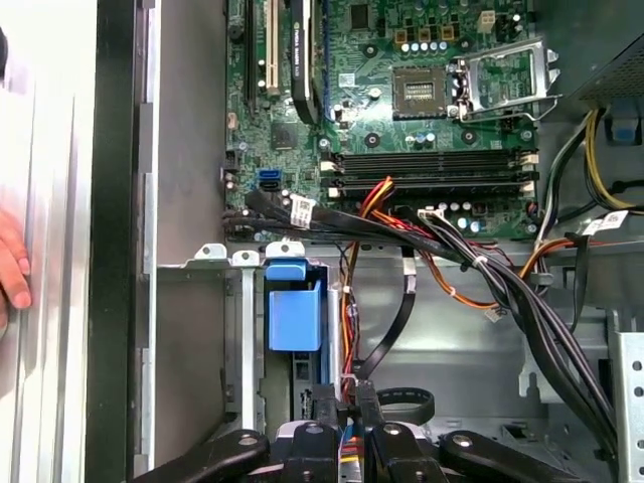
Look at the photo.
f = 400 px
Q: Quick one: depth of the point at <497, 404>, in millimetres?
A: 312 millimetres.
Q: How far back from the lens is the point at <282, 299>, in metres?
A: 0.175 metres.
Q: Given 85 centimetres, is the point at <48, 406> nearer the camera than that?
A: Yes.
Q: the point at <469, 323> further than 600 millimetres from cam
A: No.
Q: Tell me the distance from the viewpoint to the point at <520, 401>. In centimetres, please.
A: 31.0 centimetres.
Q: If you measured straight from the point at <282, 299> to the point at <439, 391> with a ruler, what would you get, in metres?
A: 0.203 metres.
